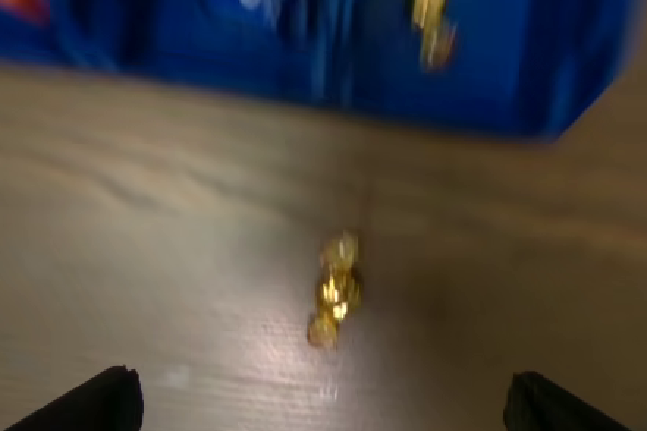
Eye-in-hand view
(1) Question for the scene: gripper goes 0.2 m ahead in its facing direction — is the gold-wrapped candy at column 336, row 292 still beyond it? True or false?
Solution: False.
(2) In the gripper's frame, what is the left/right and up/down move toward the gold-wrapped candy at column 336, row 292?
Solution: Right by 0.001 m; down by 0.076 m.
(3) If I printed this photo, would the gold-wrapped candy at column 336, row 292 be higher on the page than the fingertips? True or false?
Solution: True.
